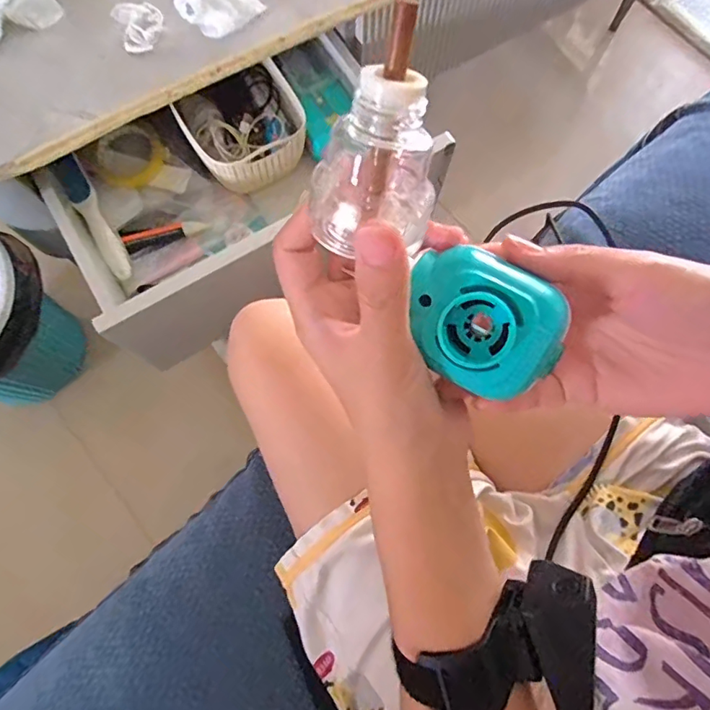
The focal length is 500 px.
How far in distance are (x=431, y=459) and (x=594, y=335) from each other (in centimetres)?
10.0

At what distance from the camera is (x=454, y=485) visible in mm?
236

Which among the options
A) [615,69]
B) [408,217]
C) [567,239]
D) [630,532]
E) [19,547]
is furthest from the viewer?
[19,547]

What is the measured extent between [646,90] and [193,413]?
1.28m

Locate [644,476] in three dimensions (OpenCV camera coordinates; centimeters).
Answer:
(22.7, 9.5, 39.4)

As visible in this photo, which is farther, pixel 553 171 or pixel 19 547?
pixel 19 547

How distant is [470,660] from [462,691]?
1.4cm

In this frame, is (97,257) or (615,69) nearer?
(97,257)

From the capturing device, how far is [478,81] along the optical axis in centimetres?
108.0

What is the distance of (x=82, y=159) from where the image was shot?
0.69 m

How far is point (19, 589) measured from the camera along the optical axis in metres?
1.51

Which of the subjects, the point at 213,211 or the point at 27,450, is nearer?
the point at 213,211

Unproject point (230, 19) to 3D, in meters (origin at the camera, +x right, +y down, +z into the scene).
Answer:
(-0.153, -0.414, 0.621)

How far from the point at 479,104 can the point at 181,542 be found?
3.424ft

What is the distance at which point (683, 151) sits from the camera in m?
0.55

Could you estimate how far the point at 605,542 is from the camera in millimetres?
356

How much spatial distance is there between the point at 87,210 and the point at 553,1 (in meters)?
0.89

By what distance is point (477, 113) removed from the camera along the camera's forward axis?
43.23 inches

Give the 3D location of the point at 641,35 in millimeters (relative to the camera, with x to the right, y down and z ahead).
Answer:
(655, -731, 1153)

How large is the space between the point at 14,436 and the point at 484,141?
1.60m

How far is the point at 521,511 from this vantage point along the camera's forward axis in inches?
16.04

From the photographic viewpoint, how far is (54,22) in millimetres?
629

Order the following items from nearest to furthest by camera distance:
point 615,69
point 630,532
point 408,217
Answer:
1. point 408,217
2. point 630,532
3. point 615,69
